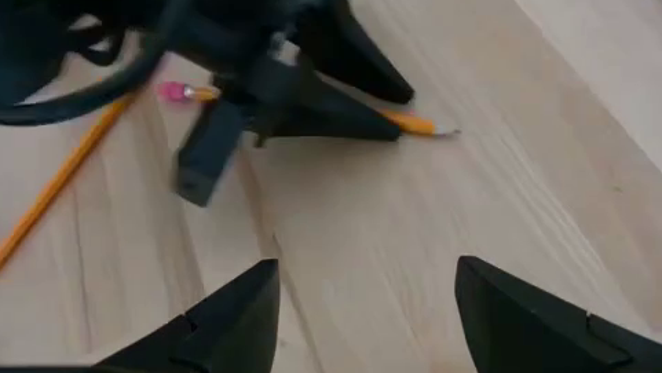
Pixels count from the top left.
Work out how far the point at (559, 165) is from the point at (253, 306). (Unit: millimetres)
Estimated: 199 millimetres.

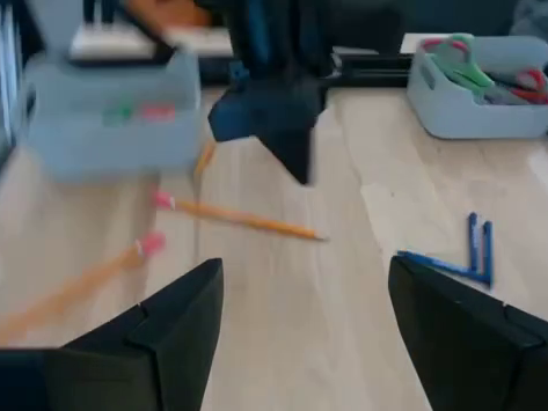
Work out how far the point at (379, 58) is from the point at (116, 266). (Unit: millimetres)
Estimated: 504 millimetres.

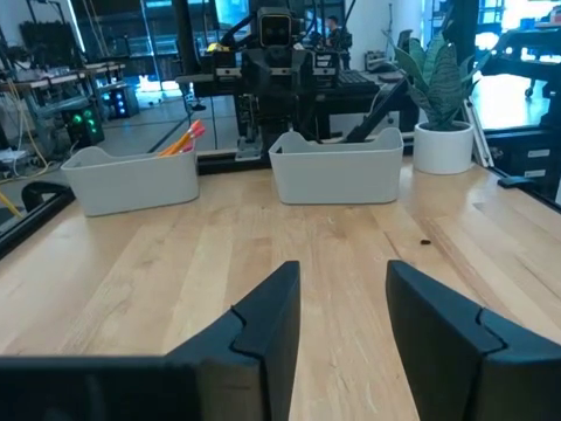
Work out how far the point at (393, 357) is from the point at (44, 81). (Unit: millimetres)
Estimated: 5296 millimetres.

